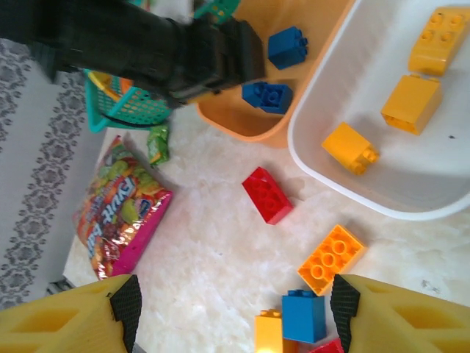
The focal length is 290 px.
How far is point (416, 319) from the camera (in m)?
0.070
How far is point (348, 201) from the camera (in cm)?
29.7
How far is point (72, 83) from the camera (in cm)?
66.7
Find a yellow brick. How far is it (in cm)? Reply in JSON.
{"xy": [348, 147], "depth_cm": 27.4}
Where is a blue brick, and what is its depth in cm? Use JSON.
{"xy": [304, 325], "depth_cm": 26.3}
